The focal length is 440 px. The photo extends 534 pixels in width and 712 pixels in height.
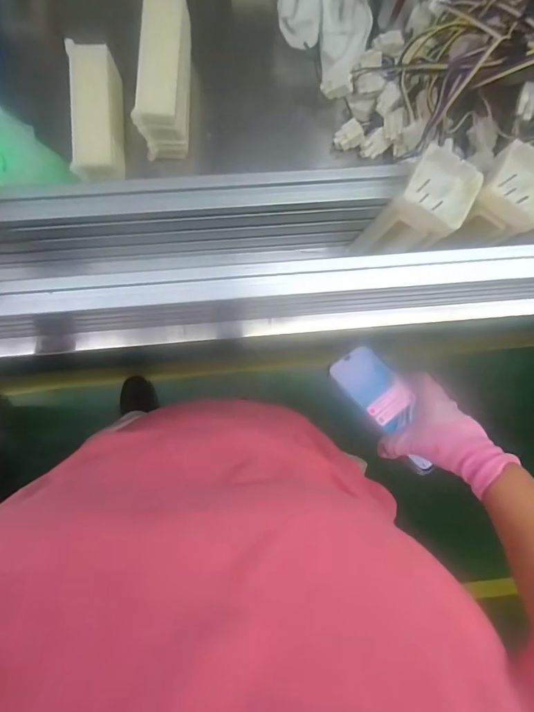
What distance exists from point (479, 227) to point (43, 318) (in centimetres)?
52.7

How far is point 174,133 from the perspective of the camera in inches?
17.27

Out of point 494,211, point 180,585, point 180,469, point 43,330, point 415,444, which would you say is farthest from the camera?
point 43,330

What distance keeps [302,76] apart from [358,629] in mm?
557

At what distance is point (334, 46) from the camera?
18.90 inches

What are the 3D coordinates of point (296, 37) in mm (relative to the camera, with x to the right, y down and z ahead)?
(32, -347, 482)

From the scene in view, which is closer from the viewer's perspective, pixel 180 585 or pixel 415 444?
pixel 180 585

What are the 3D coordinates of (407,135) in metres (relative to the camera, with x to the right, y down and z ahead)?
(0.148, -0.234, 0.467)

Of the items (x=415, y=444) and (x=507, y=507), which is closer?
(x=507, y=507)

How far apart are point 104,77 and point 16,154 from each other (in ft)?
0.378

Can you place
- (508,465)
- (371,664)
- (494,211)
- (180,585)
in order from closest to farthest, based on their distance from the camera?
(371,664), (180,585), (494,211), (508,465)

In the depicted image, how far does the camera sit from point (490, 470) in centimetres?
40.5

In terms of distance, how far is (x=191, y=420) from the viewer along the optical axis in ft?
1.257

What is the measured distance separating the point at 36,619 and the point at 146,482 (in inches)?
3.94

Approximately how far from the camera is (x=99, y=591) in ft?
0.642

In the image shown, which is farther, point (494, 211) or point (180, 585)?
point (494, 211)

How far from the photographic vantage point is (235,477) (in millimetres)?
292

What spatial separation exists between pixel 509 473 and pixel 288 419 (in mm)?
205

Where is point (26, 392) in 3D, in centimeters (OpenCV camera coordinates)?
(-76.7, 11.6, 140.8)

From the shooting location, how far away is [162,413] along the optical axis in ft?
1.335

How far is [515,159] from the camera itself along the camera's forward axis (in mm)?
343

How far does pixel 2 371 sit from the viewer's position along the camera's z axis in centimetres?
130.2

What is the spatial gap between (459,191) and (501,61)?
0.139m
